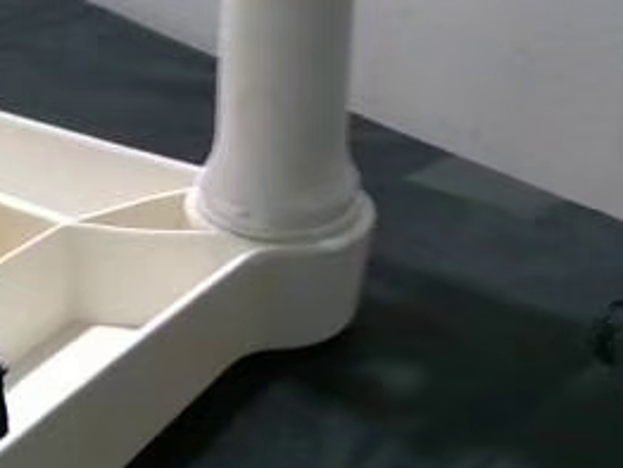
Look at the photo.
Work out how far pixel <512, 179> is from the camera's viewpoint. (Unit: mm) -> 451 millimeters
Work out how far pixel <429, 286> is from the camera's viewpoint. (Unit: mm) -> 348 millimeters
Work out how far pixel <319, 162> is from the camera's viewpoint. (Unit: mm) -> 293 millimeters
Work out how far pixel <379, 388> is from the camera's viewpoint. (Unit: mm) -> 288 millimeters
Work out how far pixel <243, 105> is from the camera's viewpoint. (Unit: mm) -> 284 millimeters
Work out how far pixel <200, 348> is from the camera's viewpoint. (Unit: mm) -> 267 millimeters
